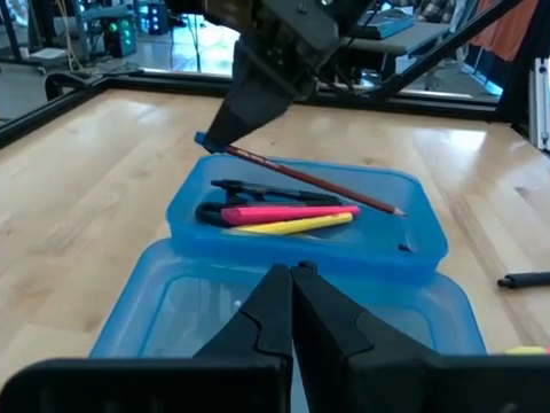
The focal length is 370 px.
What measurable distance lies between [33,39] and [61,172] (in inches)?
180.37

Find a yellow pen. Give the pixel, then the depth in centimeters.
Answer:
(293,226), 32.5 centimeters

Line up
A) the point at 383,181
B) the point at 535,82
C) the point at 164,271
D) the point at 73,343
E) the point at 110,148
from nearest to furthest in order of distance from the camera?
the point at 73,343
the point at 164,271
the point at 383,181
the point at 110,148
the point at 535,82

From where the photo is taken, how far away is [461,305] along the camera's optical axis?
24.5cm

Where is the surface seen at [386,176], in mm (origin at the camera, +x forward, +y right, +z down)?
(380, 111, -30)

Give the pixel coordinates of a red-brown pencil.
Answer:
(315, 180)

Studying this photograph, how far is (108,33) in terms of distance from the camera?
4175mm

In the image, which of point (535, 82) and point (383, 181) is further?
point (535, 82)

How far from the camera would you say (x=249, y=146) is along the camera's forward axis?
515mm

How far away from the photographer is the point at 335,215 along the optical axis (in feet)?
1.144

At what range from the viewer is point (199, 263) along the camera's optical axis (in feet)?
0.934

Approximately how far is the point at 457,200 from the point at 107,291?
362 millimetres

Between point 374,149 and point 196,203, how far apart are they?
11.18 inches

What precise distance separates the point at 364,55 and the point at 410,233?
0.702m

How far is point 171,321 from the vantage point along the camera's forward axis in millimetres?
246

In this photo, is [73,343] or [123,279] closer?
[73,343]

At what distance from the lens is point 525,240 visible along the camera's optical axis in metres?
0.359

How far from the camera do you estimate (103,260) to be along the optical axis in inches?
11.64

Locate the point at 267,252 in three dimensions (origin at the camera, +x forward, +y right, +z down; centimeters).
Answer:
(27.6, -0.6, 3.4)
